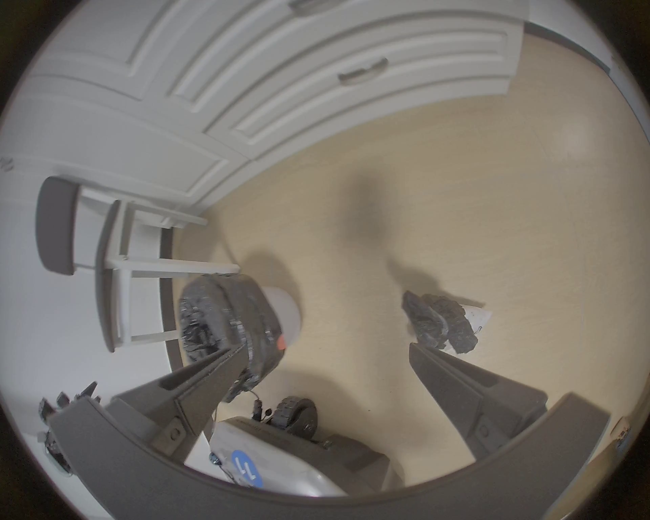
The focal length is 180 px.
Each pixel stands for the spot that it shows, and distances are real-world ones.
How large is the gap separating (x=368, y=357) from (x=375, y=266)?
0.209 meters

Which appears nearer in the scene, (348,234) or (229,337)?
(229,337)

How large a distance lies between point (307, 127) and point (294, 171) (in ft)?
0.453

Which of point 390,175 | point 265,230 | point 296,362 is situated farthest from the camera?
point 265,230

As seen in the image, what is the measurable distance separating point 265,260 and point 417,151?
0.509m

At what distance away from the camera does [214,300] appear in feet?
0.855

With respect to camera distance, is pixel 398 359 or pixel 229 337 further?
pixel 398 359

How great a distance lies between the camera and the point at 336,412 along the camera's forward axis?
386 millimetres

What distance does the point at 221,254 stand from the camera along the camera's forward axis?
0.642 meters

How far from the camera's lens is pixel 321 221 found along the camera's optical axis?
0.445 meters

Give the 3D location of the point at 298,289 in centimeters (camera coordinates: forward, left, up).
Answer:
(46.3, 7.0, -7.8)

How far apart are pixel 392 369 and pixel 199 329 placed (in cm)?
45.9

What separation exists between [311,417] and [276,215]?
595mm

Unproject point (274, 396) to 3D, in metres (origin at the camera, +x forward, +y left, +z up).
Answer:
(0.485, 0.168, -0.454)

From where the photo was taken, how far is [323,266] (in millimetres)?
433

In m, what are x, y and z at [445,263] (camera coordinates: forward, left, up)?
(0.309, -0.242, -0.006)

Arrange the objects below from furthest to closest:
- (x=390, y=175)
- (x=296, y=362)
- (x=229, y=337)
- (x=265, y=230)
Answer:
(x=265, y=230) > (x=296, y=362) > (x=390, y=175) > (x=229, y=337)

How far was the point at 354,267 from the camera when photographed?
1.301ft

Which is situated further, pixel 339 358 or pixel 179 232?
pixel 179 232

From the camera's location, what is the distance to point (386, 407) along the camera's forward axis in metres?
0.330

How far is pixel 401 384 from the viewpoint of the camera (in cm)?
32.4

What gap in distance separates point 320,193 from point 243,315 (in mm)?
349

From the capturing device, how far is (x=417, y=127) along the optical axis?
342 millimetres
